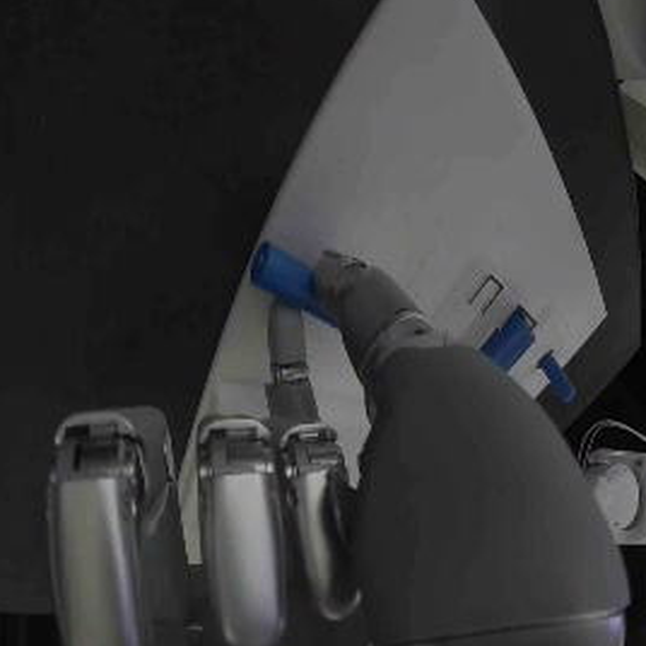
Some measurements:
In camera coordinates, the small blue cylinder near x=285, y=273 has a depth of 125 millimetres.
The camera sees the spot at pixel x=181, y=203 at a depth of 111 millimetres.
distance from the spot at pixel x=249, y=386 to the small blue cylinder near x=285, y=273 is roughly 62 millimetres
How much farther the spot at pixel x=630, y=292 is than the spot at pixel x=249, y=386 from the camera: 138 millimetres.
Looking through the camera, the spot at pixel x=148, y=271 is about 119 millimetres away.
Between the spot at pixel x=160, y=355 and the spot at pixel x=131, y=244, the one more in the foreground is the spot at pixel x=131, y=244.
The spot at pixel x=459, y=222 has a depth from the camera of 151 millimetres.
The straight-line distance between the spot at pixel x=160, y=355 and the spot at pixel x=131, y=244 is 46 millimetres.
